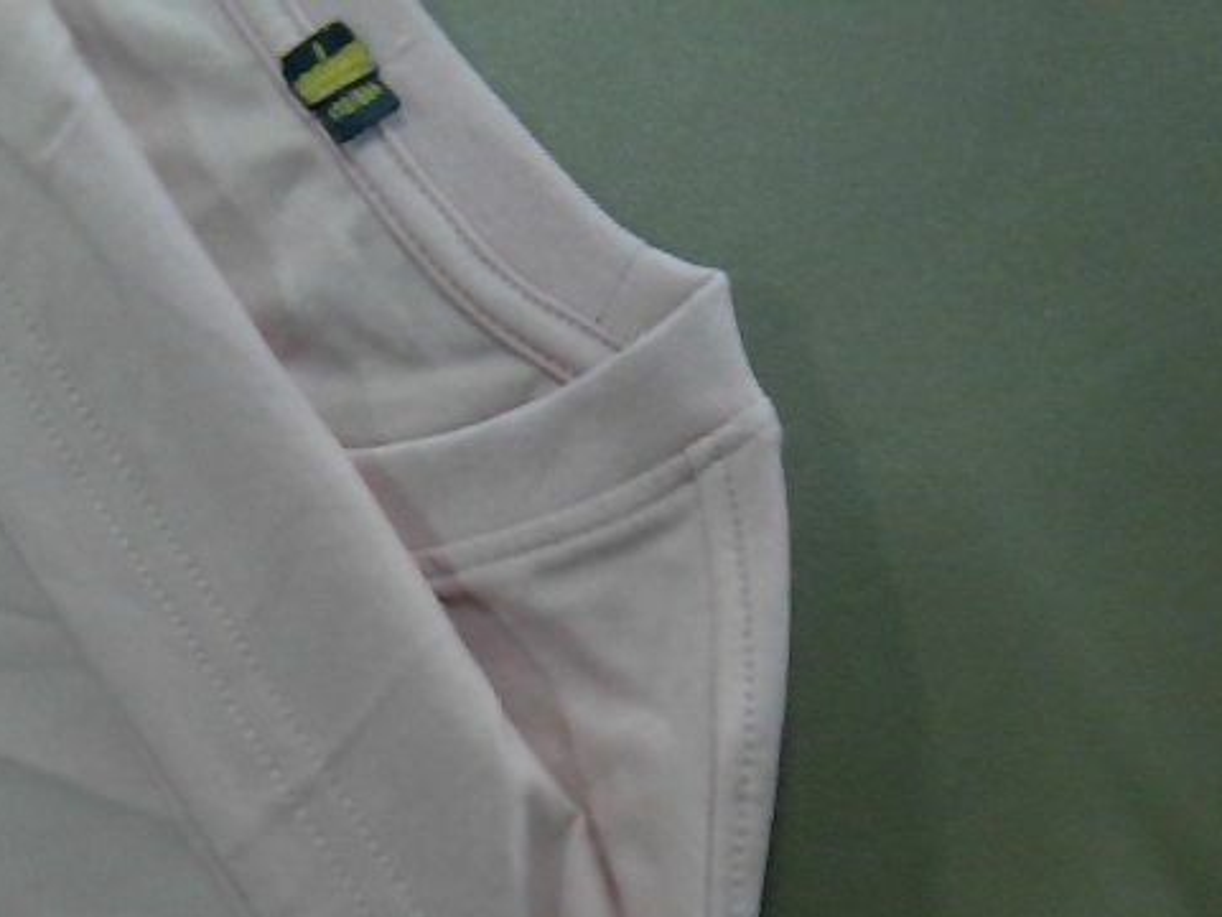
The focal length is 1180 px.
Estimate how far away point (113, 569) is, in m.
0.171
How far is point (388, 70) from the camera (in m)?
0.175
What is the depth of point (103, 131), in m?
0.174
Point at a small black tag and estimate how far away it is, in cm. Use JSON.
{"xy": [332, 70], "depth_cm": 17.5}
